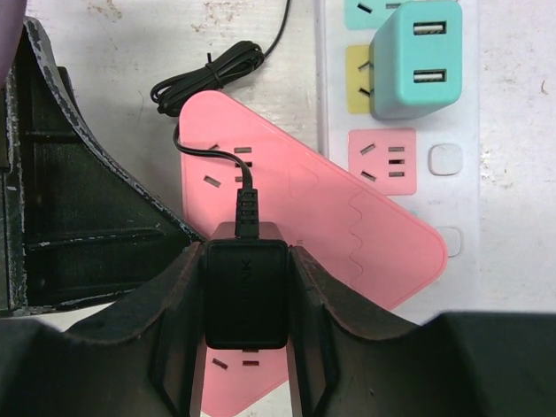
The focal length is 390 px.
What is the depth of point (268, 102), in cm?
22.5
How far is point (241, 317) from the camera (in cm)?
12.6
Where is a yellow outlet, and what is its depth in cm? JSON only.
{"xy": [359, 51], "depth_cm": 19.0}
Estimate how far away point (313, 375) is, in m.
0.086
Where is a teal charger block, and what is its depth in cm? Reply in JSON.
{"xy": [416, 45], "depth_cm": 14.4}
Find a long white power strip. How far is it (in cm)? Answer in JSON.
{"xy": [444, 200], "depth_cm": 18.8}
